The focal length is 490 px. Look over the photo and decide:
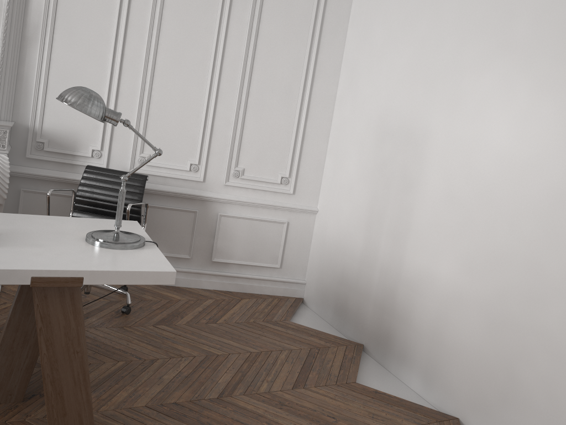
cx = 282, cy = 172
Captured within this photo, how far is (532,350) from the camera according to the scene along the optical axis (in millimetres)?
2349

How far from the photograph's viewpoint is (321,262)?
13.3 ft

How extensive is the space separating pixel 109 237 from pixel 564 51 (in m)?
2.35

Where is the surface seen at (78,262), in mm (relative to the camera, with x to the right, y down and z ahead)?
(-817, 356, 1949)

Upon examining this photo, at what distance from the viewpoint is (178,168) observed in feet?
12.9

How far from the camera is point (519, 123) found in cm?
255

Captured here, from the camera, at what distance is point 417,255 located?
3097 millimetres

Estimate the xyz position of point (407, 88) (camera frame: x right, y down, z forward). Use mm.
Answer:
(850, -575, 3348)

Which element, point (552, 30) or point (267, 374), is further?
point (267, 374)

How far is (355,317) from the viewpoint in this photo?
358cm

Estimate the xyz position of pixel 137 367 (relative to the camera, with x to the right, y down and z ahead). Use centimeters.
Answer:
(-80, 106, 267)

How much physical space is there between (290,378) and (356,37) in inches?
102

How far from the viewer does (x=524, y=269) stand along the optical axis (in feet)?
7.99

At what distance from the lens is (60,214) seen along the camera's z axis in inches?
150

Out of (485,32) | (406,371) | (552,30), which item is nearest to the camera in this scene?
(552,30)

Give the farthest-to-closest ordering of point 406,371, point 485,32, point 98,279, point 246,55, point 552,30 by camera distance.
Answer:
point 246,55 → point 406,371 → point 485,32 → point 552,30 → point 98,279

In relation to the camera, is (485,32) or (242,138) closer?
(485,32)

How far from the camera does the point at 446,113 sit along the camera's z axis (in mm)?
3004

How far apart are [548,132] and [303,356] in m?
1.95

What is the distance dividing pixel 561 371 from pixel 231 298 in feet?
7.94

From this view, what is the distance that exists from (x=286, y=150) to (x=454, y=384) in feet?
7.03

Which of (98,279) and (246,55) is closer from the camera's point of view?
(98,279)

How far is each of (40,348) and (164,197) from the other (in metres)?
2.09
